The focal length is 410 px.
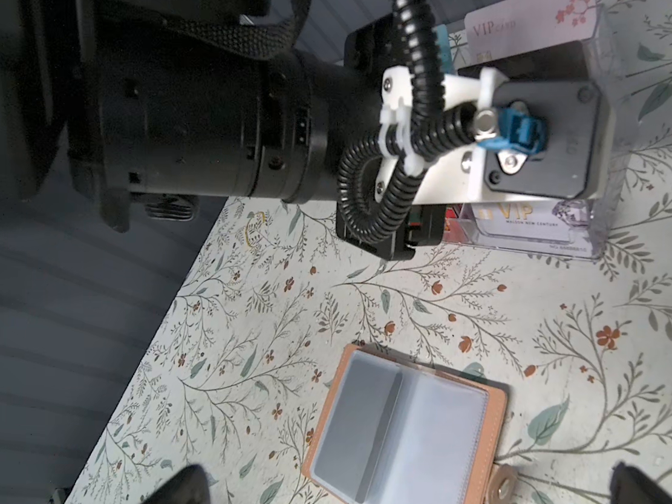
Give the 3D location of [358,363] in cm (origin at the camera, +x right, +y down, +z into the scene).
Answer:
(2.0, 8.6, 33.9)

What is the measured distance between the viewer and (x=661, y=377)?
189 mm

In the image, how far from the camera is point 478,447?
0.239 meters

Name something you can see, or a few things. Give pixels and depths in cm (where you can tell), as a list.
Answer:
- clear acrylic rack (607, 48)
- peach card holder (486, 444): 23.6 cm

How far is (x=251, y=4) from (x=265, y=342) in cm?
37.6

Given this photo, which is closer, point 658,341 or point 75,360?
point 658,341

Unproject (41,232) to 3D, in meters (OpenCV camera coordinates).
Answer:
(-0.399, -0.025, 0.654)

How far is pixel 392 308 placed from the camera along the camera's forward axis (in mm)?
357

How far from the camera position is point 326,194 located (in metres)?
0.183

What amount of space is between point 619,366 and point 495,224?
0.387ft

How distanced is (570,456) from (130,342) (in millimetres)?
691

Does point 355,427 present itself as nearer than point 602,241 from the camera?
No

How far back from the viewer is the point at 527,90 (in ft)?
0.388

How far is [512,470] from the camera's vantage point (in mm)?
222

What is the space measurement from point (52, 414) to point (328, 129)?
0.705 metres

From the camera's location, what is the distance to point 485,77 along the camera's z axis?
0.130 metres

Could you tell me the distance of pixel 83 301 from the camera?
27.13 inches

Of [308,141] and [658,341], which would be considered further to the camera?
[658,341]
